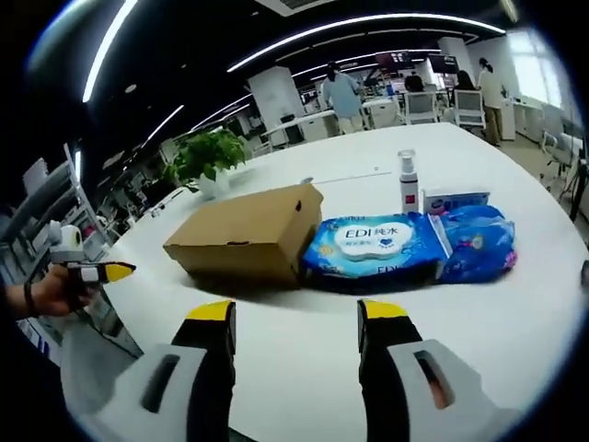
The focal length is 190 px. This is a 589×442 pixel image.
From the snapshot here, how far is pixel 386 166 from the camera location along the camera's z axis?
0.50m

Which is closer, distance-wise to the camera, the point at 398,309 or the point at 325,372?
the point at 398,309

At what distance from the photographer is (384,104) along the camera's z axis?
2.29m

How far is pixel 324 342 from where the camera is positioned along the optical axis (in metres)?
0.19

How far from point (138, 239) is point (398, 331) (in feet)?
3.90

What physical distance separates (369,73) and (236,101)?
13.420ft

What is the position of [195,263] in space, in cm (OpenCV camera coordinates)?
(-19.6, 9.0, 33.8)

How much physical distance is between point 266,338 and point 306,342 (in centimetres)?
5.5

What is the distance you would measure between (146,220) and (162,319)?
46.81 inches

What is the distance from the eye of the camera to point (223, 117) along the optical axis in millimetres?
5224

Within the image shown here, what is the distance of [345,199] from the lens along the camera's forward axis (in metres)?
0.43

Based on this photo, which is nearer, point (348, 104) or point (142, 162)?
point (348, 104)

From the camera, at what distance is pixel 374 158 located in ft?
1.88

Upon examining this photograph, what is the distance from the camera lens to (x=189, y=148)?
0.64 metres

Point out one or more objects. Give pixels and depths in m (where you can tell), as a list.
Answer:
- shoe box [245,232]: 0.264 m
- table [516,313]
- blue wipes pack [373,247]: 0.231 m

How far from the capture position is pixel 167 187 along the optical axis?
251.8 centimetres

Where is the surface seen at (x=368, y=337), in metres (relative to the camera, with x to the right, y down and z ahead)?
(0.032, 0.052, 0.069)

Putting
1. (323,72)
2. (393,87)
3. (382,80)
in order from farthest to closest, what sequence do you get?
(323,72), (382,80), (393,87)
